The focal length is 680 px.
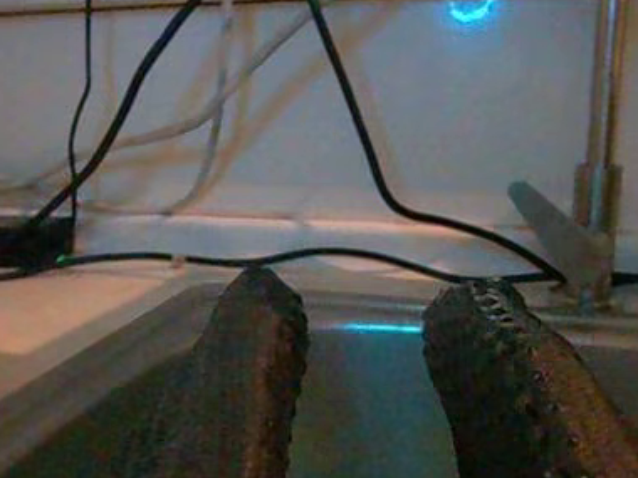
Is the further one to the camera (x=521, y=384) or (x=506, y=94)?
(x=506, y=94)

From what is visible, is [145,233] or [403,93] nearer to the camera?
[403,93]

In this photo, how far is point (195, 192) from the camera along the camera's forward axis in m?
0.530

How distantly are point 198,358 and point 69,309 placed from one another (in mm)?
391

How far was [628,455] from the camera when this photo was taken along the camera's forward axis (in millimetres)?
63

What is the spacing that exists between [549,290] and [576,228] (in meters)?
0.066

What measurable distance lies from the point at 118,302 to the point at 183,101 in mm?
160

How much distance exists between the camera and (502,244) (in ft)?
1.460

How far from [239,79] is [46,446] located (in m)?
0.267

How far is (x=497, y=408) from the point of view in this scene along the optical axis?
0.075 meters

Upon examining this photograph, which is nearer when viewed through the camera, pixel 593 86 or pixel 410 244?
pixel 593 86

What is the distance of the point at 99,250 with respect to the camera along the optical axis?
54.7 cm

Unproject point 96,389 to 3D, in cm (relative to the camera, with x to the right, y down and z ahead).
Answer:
(-10.9, 7.5, 33.0)

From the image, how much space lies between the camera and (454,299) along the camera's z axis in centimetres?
9.7

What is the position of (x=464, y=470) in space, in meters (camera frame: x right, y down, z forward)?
(0.018, 0.029, 0.084)

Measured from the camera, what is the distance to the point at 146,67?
1.446 ft

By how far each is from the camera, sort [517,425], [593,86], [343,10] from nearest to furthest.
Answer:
[517,425] → [593,86] → [343,10]

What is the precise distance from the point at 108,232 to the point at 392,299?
9.94 inches

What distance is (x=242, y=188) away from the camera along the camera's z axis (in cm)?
51.8

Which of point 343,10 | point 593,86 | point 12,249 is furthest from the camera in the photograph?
point 12,249

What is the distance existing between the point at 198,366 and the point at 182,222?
0.467 m

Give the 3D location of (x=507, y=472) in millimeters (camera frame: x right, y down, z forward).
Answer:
(20, 25, 70)

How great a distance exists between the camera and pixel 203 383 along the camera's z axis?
72mm
